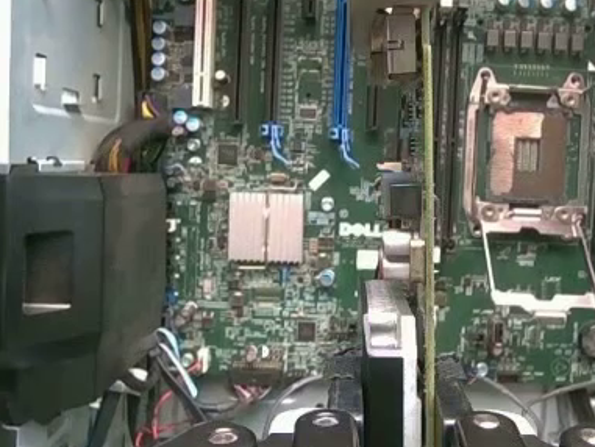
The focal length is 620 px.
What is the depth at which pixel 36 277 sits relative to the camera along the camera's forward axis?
0.255 m

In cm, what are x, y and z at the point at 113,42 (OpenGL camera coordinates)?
(-9.9, 9.8, -33.8)

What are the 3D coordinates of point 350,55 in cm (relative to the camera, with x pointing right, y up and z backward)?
(3.2, 10.2, -36.6)

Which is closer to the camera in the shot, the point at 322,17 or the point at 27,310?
the point at 27,310

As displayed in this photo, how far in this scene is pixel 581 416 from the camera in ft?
1.294

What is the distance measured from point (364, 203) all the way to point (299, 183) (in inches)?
1.64

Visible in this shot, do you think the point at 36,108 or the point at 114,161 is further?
the point at 114,161

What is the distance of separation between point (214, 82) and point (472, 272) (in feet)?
0.640

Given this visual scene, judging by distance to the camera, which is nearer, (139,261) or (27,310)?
(27,310)

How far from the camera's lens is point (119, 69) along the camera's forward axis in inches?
13.69

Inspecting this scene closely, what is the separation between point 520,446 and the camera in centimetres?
9.6

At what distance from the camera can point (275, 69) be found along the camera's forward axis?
1.190 ft

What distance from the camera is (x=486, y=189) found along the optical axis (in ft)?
1.198

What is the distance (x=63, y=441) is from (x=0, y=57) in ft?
0.588

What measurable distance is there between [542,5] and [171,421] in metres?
0.336

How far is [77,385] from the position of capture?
0.272m

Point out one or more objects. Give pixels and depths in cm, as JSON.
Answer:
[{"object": "open processor socket", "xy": [523, 153], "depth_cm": 36.4}, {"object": "gpu", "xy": [391, 355], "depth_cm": 12.8}, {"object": "motherboard", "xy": [283, 121], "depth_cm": 37.3}, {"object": "black duct", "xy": [17, 268], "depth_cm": 24.4}]

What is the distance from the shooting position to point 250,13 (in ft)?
1.205
